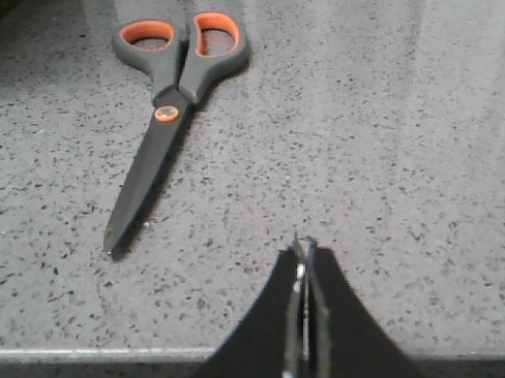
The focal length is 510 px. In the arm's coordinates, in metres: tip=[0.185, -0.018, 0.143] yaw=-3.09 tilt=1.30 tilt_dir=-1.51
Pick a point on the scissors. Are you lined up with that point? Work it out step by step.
Scissors: at (170, 108)
Going straight down, the gripper lands at: (313, 346)
Offset right in the image ≈ -0.054 m
Offset up in the image ≈ 0.098 m
Image right, in the arm's axes = (cos(yaw), sin(yaw)) = (cos(-3.09), sin(-3.09)) = (-0.999, -0.052)
Image up, in the arm's axes = (-sin(yaw), cos(yaw)) = (0.052, -0.999)
Move = offset right × image right + offset up × image up = -0.054 × (-0.999, -0.052) + 0.098 × (0.052, -0.999) = (0.059, -0.095) m
New position = tip + move = (0.185, -0.018) + (0.059, -0.095) = (0.244, -0.113) m
Distance to move = √(0.059² + (-0.095)²) = 0.112 m
Lined up (within 0.02 m)? 0.112 ≥ 0.02, so no
